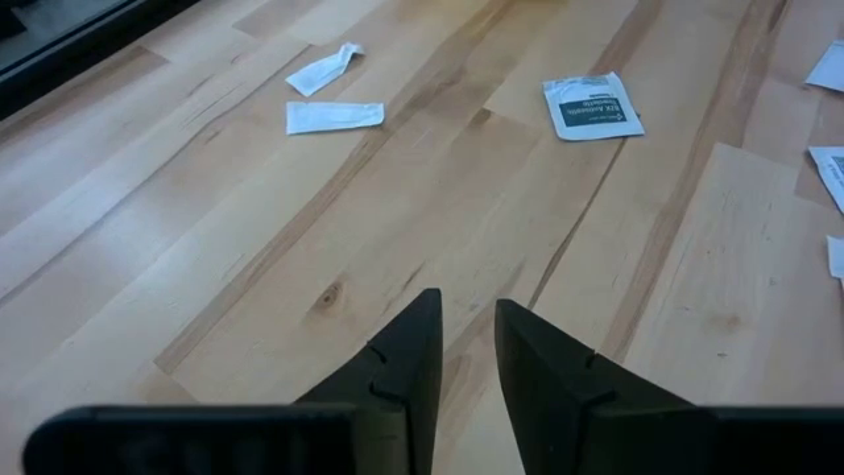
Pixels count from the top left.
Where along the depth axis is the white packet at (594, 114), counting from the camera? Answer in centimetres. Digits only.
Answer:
25.9
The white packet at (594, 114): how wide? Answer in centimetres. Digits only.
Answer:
5.0
